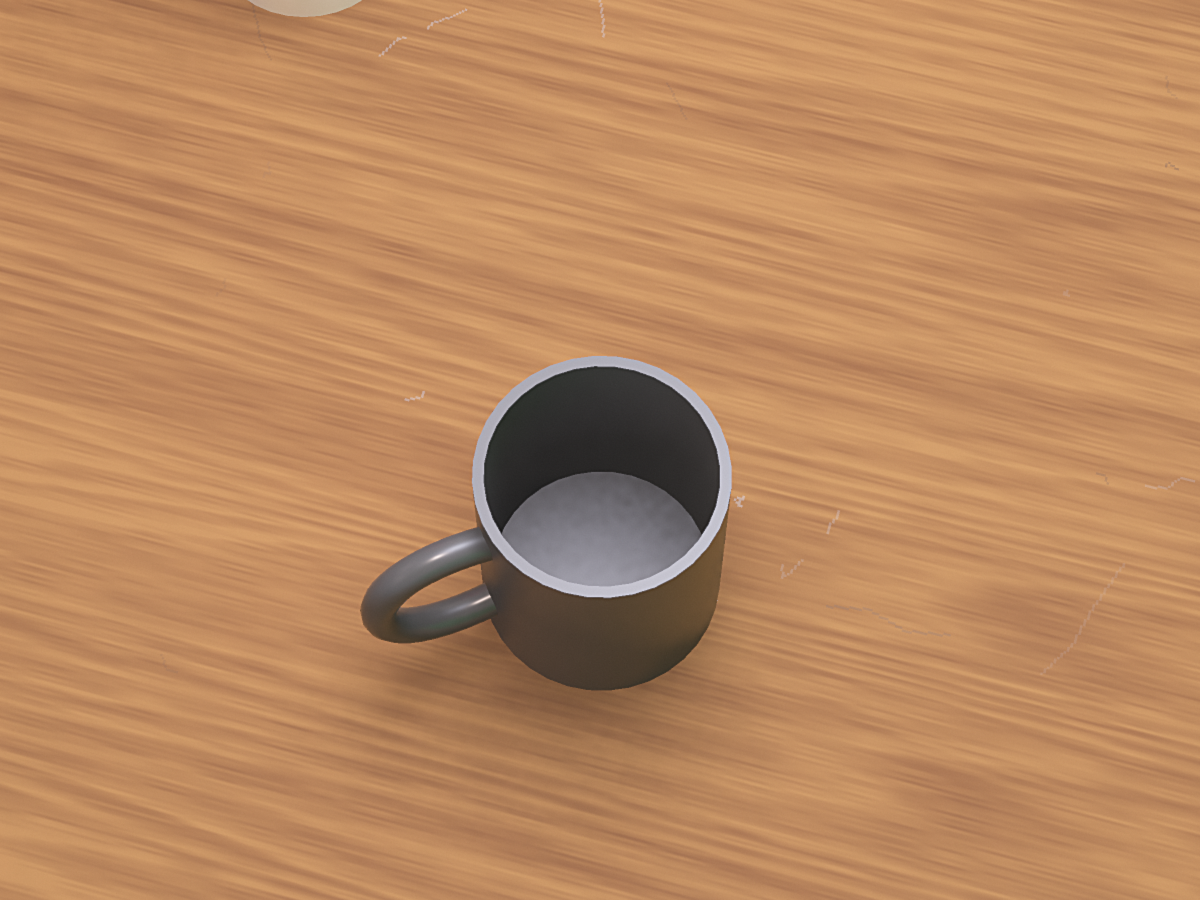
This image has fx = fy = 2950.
Tell me how far into the scene the surface at (604,659) sits, measured from the camera. Give it in centimeters. Roughly is fine. 81 centimeters
How far from the camera would you say the mug seen at (582,515) is? Give it in centimeters. Roughly is fine. 86 centimeters
I want to know how far the surface at (621,598) is from the camera. Give it in centimeters. Roughly is fine. 77 centimeters
What's the range from the camera to the surface at (1148,338)? Give it in centimeters. Roughly is fine. 88 centimeters
